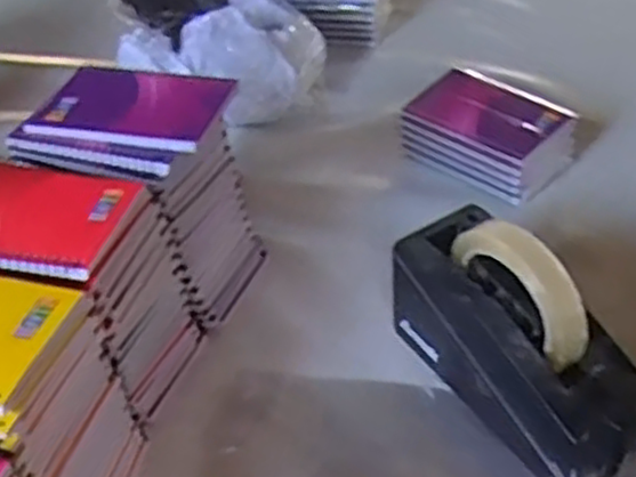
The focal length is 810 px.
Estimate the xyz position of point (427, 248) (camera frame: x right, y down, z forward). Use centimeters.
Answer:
(7.3, 0.6, 53.8)

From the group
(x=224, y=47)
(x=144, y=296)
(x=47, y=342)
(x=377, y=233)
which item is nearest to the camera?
(x=47, y=342)

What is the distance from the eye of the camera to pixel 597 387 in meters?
0.471

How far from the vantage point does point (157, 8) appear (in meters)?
0.751

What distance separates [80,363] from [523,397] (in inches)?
10.19

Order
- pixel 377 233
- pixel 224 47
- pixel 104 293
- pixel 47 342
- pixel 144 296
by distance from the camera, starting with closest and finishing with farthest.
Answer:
pixel 47 342, pixel 104 293, pixel 144 296, pixel 377 233, pixel 224 47

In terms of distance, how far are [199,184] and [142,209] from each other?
69mm

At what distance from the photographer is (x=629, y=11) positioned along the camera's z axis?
0.911m

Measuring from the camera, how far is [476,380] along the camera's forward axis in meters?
0.518

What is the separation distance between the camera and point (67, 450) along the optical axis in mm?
452

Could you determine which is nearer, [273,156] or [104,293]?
[104,293]

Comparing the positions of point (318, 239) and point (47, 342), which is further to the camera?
point (318, 239)

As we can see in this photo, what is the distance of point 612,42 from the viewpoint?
880 mm

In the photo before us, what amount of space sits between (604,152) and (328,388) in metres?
0.362

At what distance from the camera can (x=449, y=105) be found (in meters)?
0.721

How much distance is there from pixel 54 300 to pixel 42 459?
3.30 inches

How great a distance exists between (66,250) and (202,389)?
0.160m

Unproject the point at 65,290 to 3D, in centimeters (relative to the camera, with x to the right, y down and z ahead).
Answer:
(-13.9, 2.9, 44.8)

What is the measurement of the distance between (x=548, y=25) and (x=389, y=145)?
0.959 ft

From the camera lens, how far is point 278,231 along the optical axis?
689 millimetres

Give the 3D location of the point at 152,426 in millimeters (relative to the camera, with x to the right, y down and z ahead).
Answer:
(-115, 131, 565)

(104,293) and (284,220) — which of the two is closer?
(104,293)

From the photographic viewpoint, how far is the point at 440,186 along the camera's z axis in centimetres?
71.8
